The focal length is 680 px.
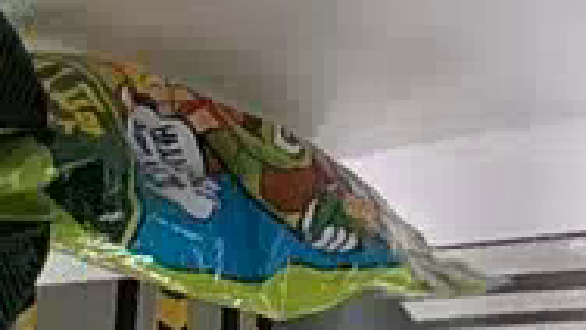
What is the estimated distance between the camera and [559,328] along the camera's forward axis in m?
4.731

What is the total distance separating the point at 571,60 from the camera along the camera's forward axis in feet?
1.109

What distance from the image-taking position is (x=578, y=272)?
3.459 metres

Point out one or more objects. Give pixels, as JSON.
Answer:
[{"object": "green bag", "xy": [229, 200]}]

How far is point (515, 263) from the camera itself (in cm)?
331.1

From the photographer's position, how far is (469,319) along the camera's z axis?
4467mm

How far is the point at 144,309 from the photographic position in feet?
8.100
